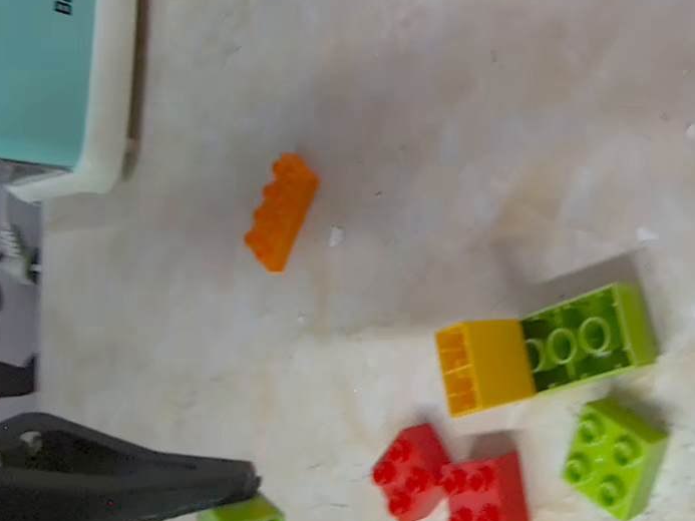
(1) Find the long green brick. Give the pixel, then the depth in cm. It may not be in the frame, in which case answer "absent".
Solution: (588, 330), 25.6 centimeters
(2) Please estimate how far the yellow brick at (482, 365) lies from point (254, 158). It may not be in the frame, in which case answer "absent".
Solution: 27.1 centimeters
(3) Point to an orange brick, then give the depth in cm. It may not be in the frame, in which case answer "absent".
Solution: (283, 209), 43.3 centimeters
